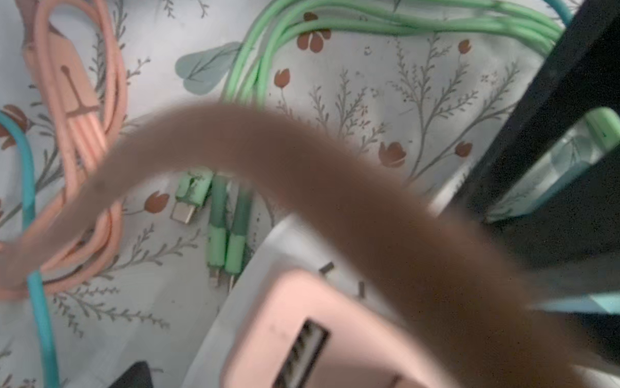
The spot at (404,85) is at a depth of 151 mm.
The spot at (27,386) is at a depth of 124 mm.
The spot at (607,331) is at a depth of 81 mm.
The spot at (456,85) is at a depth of 153 mm.
